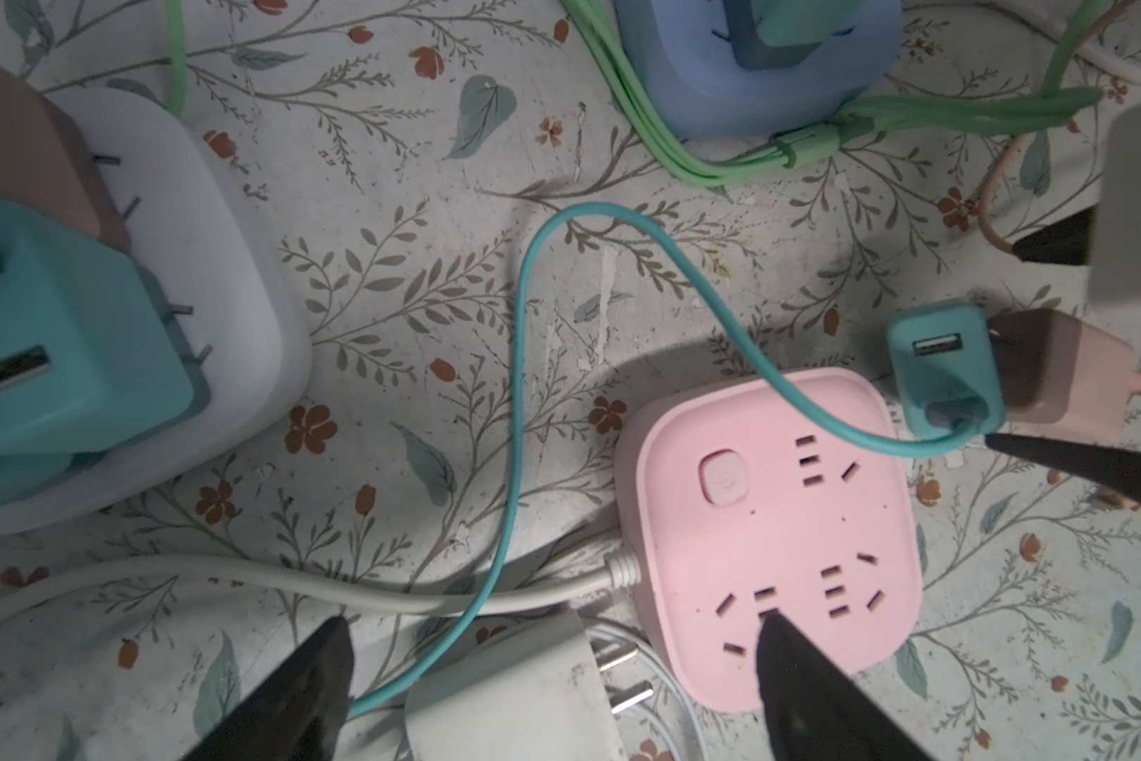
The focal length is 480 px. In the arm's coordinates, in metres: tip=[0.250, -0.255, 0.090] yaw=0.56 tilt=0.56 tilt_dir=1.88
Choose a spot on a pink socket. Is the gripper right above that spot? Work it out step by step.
Pink socket: pixel (775, 505)
Spot straight below the gripper: (514, 543)
Gap right in the image ≈ 0.084 m
Gap up in the image ≈ 0.015 m
Image right, in the arm's axes = (cos(yaw), sin(yaw)) = (cos(0.56), sin(0.56)) = (0.847, 0.531)
Image up, in the arm's axes = (-sin(yaw), cos(yaw)) = (-0.531, 0.847)
Move = gap right × image right + gap up × image up = 0.084 × (0.847, 0.531) + 0.015 × (-0.531, 0.847) = (0.063, 0.057) m
New position = tip + move = (0.250, -0.255) + (0.063, 0.057) = (0.313, -0.198) m
Length of the move = √(0.063² + 0.057²) = 0.085 m
Lined up (within 0.02 m)? 0.085 ≥ 0.02, so no
